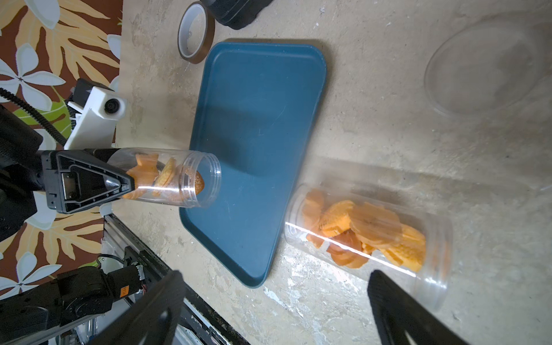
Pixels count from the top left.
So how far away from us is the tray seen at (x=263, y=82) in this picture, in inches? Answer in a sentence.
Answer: The camera is separated from the tray seen at (x=263, y=82) by 10.6 inches.
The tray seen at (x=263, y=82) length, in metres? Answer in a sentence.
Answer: The span of the tray seen at (x=263, y=82) along its longest direction is 0.309 metres.
